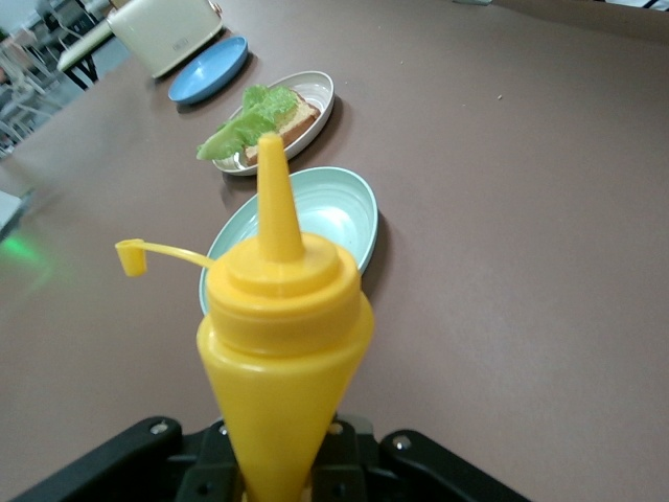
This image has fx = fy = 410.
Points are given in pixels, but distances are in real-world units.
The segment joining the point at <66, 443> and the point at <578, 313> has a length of 479 mm.
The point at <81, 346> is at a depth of 495 mm.
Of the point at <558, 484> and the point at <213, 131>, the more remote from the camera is the point at <213, 131>.
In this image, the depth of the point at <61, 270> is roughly 651 mm.
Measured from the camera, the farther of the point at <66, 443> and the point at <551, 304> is the point at <66, 443>.
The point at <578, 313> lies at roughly 254 mm from the camera.
